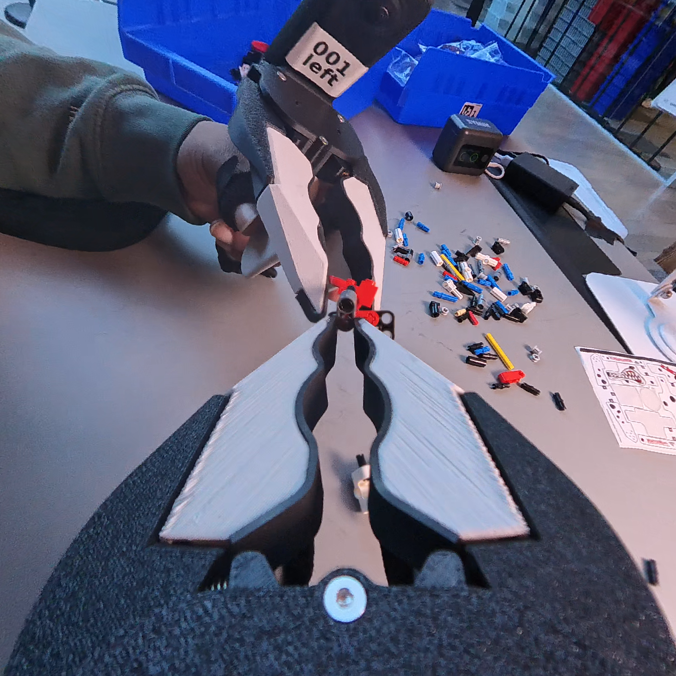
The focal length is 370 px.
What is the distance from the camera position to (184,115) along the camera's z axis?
256 millimetres

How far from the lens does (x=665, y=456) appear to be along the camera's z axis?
12.18 inches

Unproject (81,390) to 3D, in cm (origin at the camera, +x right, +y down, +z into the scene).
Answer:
(-14.9, 3.2, 22.1)

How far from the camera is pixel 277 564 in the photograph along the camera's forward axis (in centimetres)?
7.3

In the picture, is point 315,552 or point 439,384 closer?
point 439,384

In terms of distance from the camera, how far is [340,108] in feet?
1.63

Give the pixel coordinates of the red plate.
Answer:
[359, 292]

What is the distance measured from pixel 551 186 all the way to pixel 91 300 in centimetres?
58.6

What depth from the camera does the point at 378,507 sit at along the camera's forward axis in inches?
2.80

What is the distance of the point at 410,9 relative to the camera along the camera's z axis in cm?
19.2

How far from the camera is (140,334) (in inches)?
9.99

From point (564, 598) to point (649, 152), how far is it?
4.95 metres

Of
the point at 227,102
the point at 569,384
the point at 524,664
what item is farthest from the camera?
the point at 227,102

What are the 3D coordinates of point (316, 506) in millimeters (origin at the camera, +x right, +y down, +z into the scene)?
(-4, 35, 76)

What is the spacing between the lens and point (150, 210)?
314mm

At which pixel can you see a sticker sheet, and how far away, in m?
(650, 400), 0.343 m

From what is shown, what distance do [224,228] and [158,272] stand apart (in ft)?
0.27

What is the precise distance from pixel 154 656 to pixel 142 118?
29.3 centimetres

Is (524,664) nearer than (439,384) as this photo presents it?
Yes
